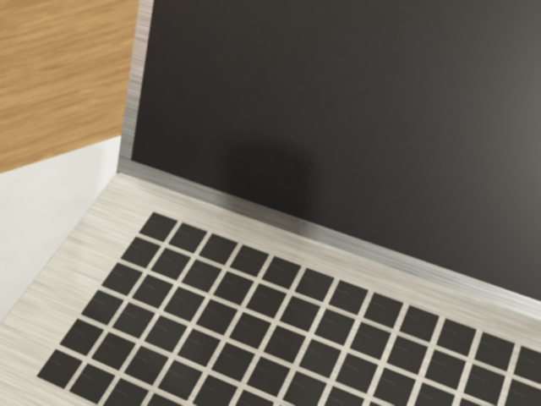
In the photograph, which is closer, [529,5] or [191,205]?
[529,5]

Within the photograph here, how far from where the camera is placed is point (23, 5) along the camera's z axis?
1726 millimetres

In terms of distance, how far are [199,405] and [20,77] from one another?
1364 mm

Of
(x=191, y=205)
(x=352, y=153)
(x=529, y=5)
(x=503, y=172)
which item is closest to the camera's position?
(x=529, y=5)

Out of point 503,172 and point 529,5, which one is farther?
point 503,172

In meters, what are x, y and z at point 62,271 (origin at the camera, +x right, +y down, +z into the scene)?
(-0.112, 0.037, 0.399)

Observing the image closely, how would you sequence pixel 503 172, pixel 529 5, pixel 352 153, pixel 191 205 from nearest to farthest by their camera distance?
1. pixel 529 5
2. pixel 503 172
3. pixel 352 153
4. pixel 191 205

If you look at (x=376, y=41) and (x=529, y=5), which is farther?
(x=376, y=41)

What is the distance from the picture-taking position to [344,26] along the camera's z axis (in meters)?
0.368

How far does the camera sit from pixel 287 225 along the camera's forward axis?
16.13 inches

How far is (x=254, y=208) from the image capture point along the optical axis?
1.361ft

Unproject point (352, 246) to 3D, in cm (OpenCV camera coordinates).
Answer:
(4.4, 2.3, 39.8)

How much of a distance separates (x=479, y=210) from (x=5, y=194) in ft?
0.912

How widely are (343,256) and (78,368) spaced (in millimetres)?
148

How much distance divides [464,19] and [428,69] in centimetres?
2.8

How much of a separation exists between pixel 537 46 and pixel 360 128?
0.303ft

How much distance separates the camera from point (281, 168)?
402mm

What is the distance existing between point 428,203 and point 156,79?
16.5 centimetres

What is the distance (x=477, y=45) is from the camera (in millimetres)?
347

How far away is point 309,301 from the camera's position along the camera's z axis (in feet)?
1.252

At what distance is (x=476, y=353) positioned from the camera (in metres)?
0.359

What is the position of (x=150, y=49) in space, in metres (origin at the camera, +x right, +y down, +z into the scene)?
(-0.067, -0.086, 0.413)

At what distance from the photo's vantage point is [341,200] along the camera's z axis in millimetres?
393
